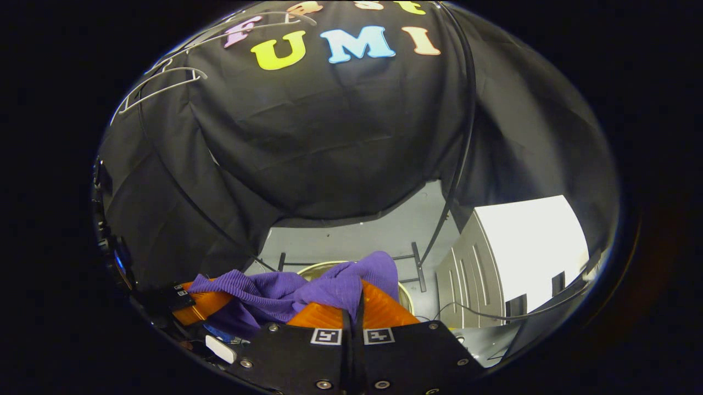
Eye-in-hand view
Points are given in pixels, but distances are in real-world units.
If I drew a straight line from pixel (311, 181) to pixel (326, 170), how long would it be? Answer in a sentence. They're about 120 mm apart.
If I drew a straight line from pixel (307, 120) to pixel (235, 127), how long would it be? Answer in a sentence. They're about 434 mm apart.
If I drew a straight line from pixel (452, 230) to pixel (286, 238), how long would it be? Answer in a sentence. They're about 1060 mm apart.
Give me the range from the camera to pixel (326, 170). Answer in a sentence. The depth is 971 mm.
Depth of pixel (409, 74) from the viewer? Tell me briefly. 646 mm or so.
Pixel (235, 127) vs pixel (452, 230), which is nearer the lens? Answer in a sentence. Pixel (235, 127) is closest.
